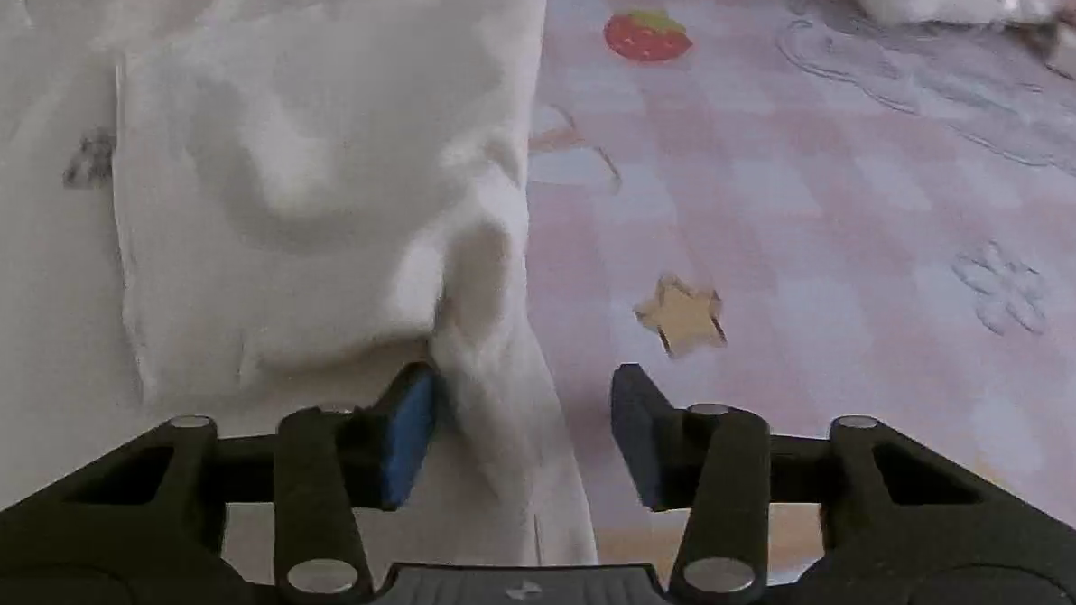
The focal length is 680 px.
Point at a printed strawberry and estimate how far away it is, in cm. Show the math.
Location: (644, 35)
Endpoints: (604, 37), (688, 37)
Size in the image = 688 − 604 = 84 px
True size ≈ 3.7 cm
Depth = focal length × true size ÷ size in the image = 680 × 3.7 ÷ 84 = 30.0 cm
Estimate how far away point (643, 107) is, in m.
0.25
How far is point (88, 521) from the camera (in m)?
0.05
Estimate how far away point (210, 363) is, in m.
0.16
